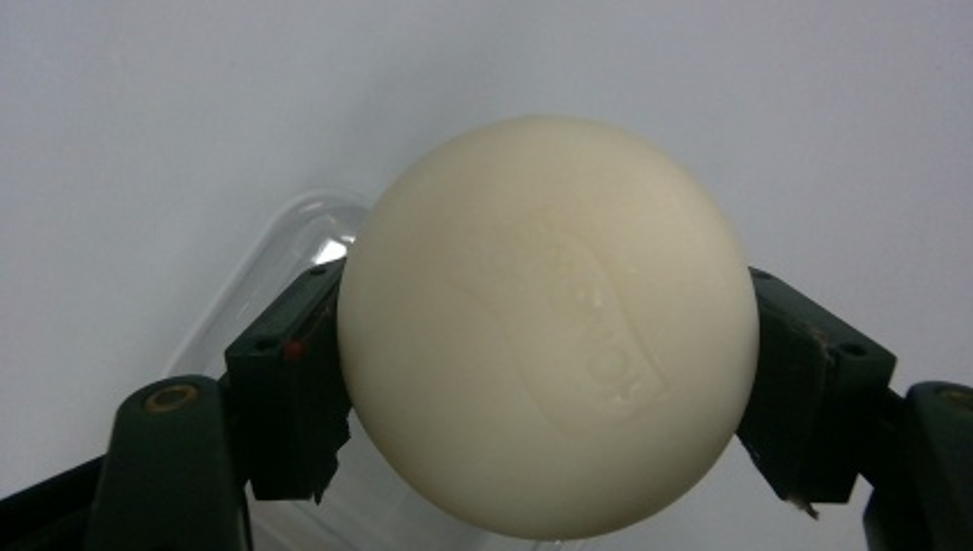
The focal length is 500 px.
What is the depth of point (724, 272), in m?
0.073
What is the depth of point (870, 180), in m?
0.165
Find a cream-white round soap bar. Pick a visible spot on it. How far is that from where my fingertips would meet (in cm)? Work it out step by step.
Where the fingertips would meet: pixel (529, 308), depth ≈ 11.4 cm
Cream-white round soap bar: pixel (549, 308), depth ≈ 6.9 cm
Forward = object depth − fingertip depth = 6.9 − 11.4 = -4.5 cm
Right of the fingertips ≈ -0.1 cm
Down from the fingertips ≈ -0.3 cm
Straight-line distance = √(forward² + right² + down²) = √((-4.5)² + (-0.1)² + (-0.3)²) = 4.5 cm
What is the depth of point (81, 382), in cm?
17.1
